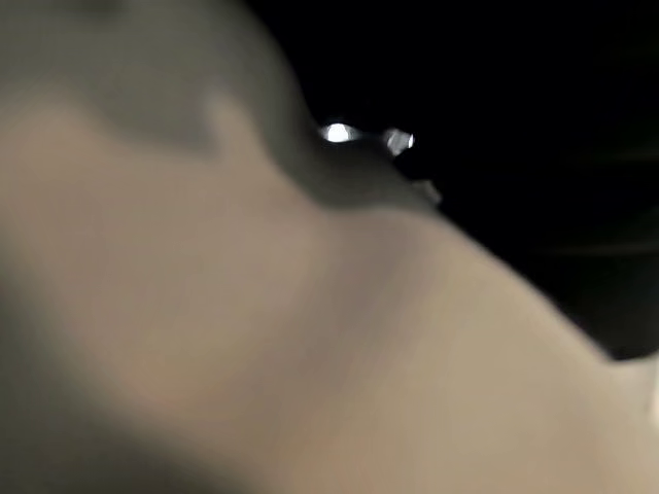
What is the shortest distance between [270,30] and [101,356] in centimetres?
8.4

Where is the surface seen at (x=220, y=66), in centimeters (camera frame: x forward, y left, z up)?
(6.3, 2.4, 3.9)

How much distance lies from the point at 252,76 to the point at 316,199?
1.27 inches

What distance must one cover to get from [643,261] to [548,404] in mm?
37

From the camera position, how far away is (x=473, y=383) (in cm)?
5.1

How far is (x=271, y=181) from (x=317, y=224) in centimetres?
1.3

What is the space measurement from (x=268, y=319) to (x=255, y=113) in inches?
1.80

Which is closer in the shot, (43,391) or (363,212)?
(43,391)

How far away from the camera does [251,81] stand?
71mm

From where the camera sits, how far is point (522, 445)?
0.048m

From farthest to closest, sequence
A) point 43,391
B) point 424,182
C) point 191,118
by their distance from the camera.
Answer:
1. point 424,182
2. point 191,118
3. point 43,391

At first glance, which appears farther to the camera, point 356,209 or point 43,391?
point 356,209

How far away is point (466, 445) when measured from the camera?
0.045 meters

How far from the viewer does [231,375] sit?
0.151ft

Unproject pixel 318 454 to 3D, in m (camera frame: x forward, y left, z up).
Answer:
(0.042, 0.003, -0.026)

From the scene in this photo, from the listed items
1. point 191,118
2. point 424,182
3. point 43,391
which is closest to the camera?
point 43,391

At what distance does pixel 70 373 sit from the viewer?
0.042 meters

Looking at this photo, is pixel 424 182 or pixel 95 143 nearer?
pixel 95 143

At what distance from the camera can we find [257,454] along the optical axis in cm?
4.3

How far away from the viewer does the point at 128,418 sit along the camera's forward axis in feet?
0.136

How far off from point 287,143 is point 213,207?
0.025m

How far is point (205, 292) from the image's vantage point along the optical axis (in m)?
0.050

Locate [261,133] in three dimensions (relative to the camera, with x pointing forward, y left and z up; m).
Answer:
(0.068, 0.017, 0.027)
